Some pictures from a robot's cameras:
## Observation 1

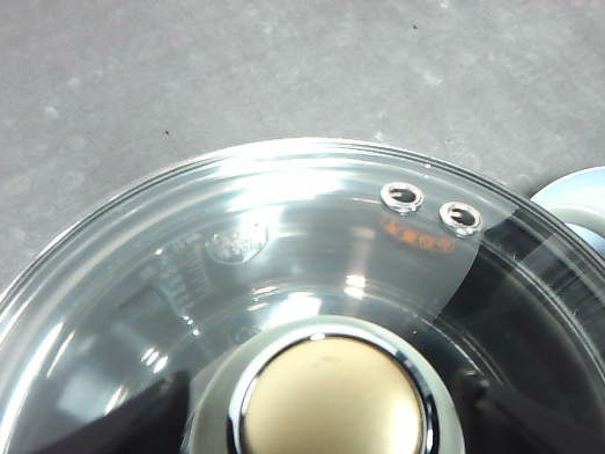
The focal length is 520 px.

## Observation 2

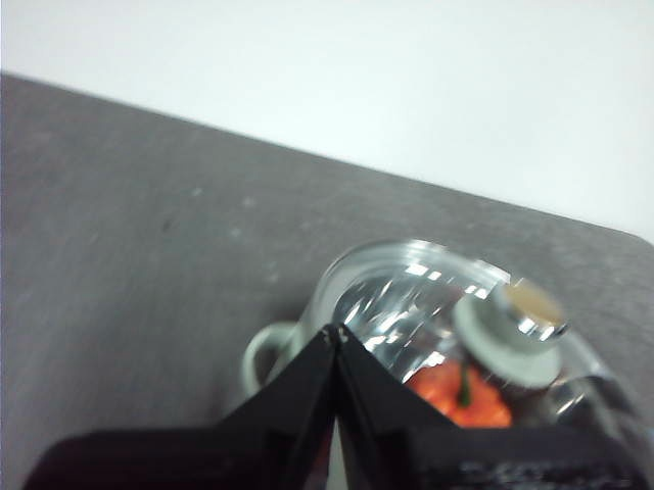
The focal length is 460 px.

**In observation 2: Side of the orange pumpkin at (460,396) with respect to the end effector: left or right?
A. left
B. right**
B. right

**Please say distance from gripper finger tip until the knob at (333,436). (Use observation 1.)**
0.7 inches

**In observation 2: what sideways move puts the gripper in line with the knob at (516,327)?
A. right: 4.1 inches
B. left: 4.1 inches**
A. right: 4.1 inches

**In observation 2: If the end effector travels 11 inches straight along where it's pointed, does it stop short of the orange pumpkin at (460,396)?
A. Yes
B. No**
B. No

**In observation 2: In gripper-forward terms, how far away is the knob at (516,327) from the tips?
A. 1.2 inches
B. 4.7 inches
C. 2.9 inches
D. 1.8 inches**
B. 4.7 inches

